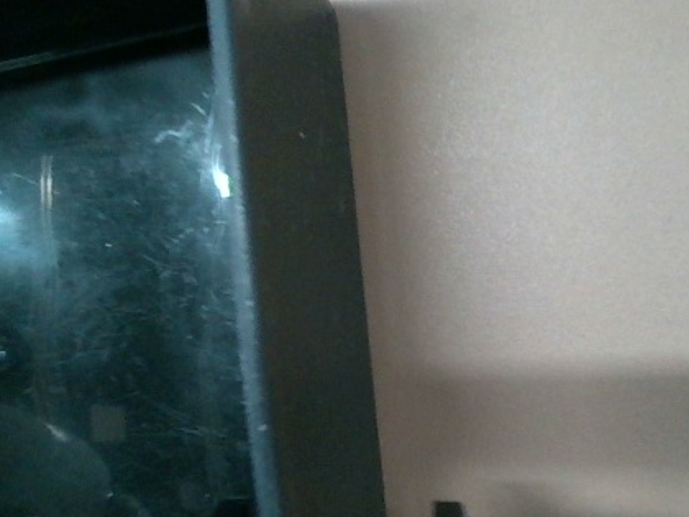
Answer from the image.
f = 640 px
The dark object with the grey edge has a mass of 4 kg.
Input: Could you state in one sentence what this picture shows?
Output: The picture shows a close view of a dark, shiny object with a grey edge beside a plain pale surface.
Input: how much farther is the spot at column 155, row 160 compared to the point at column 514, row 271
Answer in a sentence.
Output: Along the depth axis, the spot at column 155, row 160 lies beyond the point at column 514, row 271 by 0.039 metres.
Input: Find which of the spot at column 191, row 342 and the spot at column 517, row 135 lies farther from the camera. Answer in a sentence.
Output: Comparing the spot at column 191, row 342 with the spot at column 517, row 135, the object at greater depth is the spot at column 191, row 342.
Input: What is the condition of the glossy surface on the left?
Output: The glossy surface is scratched and marked.
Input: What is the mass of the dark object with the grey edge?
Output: 4 kg
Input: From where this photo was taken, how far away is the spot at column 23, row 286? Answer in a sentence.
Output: Relative to the camera, the spot at column 23, row 286 sits at a depth of 0.260 metres.
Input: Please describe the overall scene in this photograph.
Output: The left side shows a dark, glossy surface covered with scratches and bright reflections, bordered by a dark grey edge. To the right is a plain, pale pinkish-beige surface with a soft shadow across its lower part. Small dark shapes are visible along the bottom edge of the image.
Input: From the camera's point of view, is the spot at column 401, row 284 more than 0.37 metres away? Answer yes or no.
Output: No.
